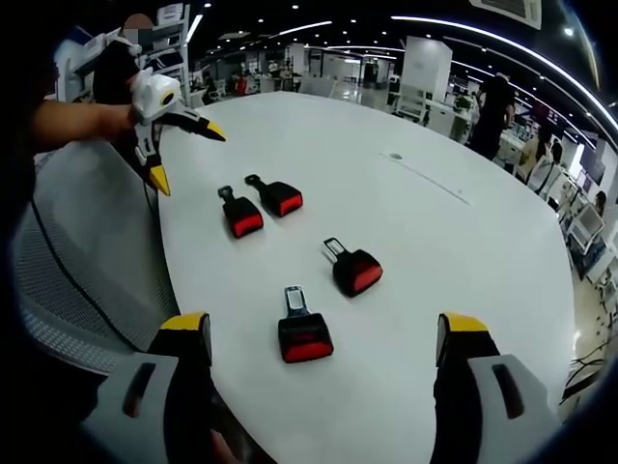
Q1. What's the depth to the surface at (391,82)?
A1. Looks like 354.8 cm.

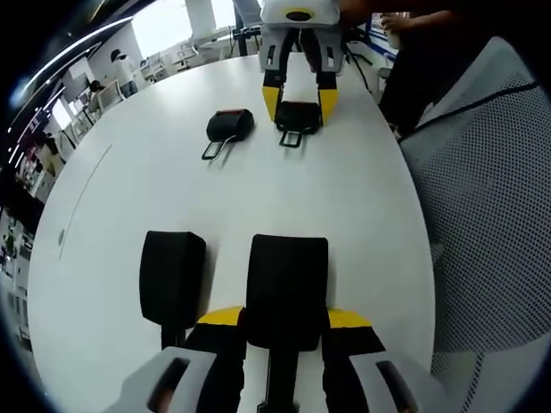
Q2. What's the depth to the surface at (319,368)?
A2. Looks like 9.7 cm.

